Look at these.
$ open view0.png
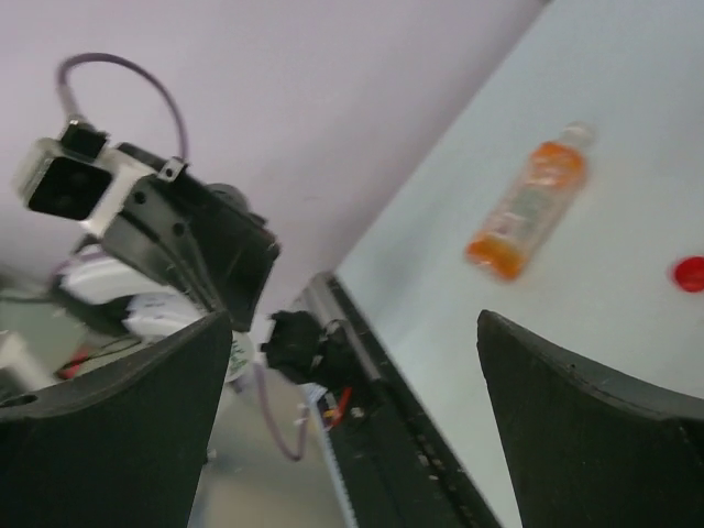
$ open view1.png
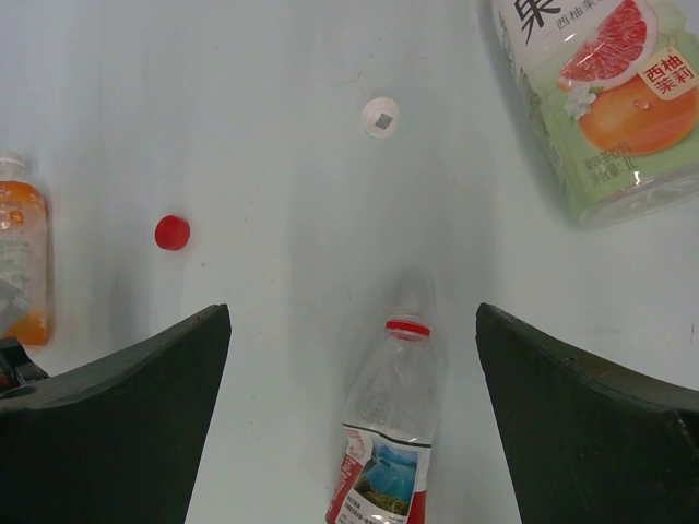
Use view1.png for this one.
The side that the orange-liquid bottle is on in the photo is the left.
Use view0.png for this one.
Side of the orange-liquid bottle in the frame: right.
